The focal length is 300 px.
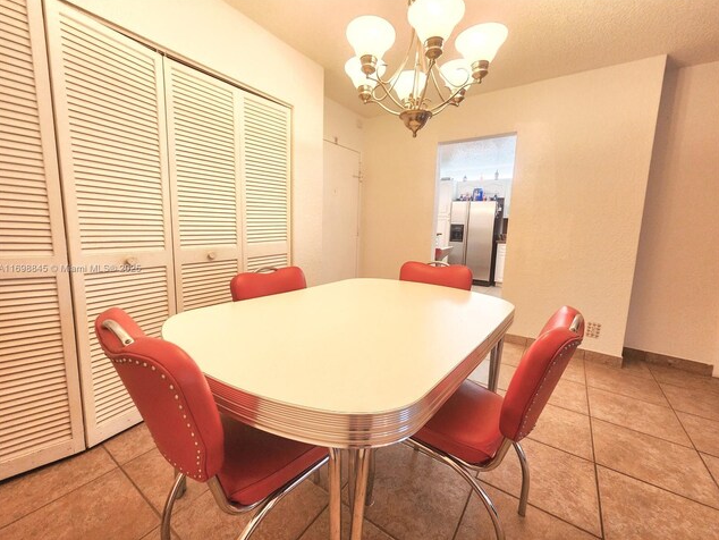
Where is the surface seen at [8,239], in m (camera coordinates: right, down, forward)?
(-1.41, -0.12, 1.19)

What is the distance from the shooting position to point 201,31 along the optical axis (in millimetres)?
1725

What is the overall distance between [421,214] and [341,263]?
1.09 metres

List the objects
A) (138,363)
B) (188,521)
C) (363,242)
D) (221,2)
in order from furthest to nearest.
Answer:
(363,242) → (221,2) → (188,521) → (138,363)

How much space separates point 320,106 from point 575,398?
9.71 feet

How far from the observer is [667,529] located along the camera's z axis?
1.15m

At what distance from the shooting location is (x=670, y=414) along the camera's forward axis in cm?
188

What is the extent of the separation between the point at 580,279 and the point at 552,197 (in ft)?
2.47

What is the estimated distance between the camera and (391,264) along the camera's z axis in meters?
3.70

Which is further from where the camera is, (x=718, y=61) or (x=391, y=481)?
(x=718, y=61)

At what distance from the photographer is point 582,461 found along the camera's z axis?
4.89 feet

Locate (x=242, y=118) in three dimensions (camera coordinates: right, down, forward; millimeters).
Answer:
(-791, -1018, 1996)

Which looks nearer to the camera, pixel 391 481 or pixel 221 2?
pixel 391 481

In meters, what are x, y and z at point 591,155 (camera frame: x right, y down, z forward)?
(1.92, -0.95, 2.48)

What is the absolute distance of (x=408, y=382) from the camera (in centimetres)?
71

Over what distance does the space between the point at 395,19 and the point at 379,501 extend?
262 centimetres

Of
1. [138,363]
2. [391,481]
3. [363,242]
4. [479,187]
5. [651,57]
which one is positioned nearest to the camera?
[138,363]

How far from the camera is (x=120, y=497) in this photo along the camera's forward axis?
1.24 metres

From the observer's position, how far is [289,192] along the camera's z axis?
2395 millimetres

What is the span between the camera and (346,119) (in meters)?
3.38

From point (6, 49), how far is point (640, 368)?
4306mm

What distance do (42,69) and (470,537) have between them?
2495 mm

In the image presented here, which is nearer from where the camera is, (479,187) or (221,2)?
(221,2)
